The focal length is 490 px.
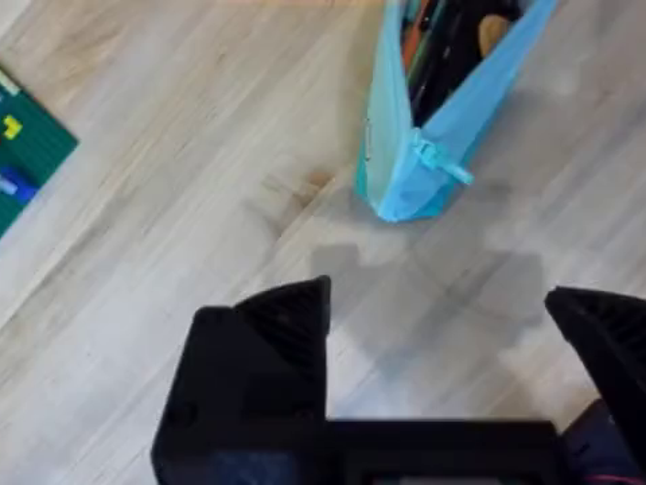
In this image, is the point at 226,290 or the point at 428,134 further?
the point at 226,290

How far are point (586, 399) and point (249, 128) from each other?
0.37m

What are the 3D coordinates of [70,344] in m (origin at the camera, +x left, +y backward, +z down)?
(0.235, -0.460, 0.095)

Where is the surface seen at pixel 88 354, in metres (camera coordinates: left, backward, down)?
(0.218, -0.458, 0.104)

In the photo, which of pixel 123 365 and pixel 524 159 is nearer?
pixel 524 159

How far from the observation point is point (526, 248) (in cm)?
40.8

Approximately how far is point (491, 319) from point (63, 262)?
0.39 metres

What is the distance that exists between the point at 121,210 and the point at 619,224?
43.0 centimetres

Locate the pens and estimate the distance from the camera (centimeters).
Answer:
[440,54], 37.6 centimeters

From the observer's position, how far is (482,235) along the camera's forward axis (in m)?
0.41

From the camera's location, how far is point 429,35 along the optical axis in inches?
14.90

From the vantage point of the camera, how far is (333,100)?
424 mm

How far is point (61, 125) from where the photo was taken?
0.46 metres

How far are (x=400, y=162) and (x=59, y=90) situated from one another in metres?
0.33

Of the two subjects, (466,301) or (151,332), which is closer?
(466,301)

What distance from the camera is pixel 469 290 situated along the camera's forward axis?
41.5 cm

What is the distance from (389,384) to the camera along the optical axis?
42.5 cm

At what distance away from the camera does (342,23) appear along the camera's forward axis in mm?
421
